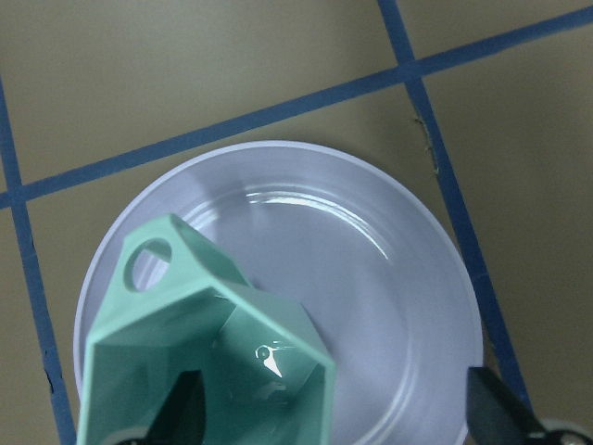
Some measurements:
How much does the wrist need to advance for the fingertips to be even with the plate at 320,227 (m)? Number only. 0.073
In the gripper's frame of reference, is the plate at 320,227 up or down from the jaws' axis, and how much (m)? up 0.048
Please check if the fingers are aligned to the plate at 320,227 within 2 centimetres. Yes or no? No.
